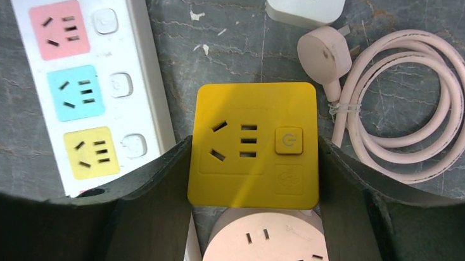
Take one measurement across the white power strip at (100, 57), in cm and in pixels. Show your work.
Real size ≈ 8.1 cm
Endpoints: (33, 77), (154, 43)
Size in pixels = √((154 - 33)² + (77 - 43)²) = 126 px
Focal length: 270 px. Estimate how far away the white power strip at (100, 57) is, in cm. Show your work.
Distance = focal length × real size / size in pixels = 270 × 8.1 / 126 = 17.4 cm
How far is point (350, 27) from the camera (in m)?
0.199
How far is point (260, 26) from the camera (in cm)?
20.1
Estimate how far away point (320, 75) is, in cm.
18.2
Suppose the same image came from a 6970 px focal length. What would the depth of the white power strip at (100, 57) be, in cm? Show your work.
Distance = focal length × real size / size in pixels = 6970 × 8.1 / 126 = 448.1 cm
